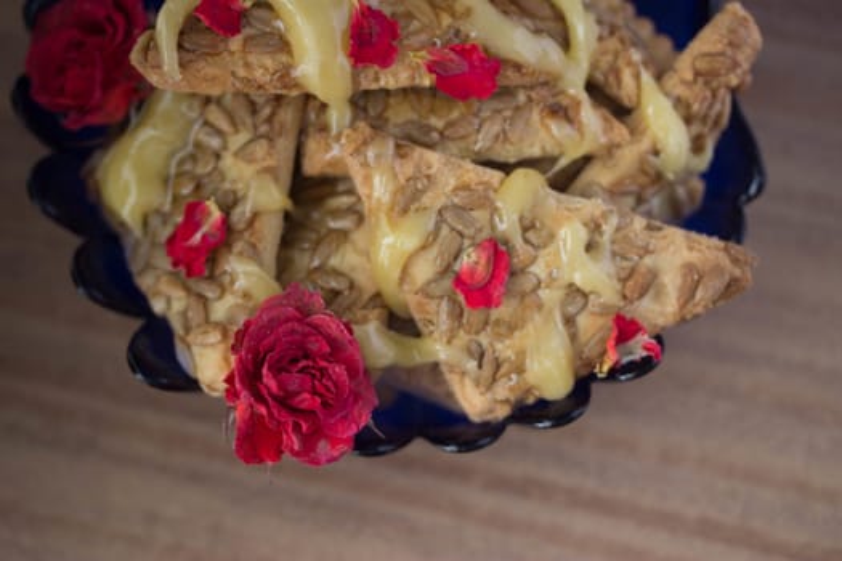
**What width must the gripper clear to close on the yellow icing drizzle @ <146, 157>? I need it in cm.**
about 1.4 centimetres

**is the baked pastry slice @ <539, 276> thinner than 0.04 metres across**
no

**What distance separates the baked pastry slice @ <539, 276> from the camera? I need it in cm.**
about 37.7 centimetres

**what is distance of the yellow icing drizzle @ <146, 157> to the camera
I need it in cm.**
about 39.6 centimetres

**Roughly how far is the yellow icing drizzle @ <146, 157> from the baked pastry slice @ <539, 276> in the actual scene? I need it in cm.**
about 9.3 centimetres

